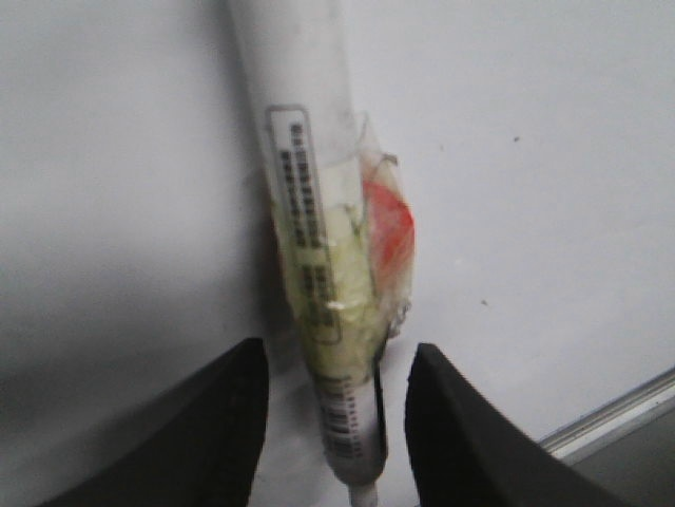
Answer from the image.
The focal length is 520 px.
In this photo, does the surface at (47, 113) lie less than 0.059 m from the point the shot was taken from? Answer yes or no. No.
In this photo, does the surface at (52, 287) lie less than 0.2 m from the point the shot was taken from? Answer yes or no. Yes.
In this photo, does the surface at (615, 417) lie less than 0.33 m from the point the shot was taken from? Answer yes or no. Yes.
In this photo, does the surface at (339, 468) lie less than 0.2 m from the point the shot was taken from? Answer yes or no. Yes.
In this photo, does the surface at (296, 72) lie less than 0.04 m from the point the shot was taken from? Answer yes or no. No.
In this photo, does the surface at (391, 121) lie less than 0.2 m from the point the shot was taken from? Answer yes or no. Yes.
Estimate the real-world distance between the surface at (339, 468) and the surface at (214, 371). ~0.035 m.
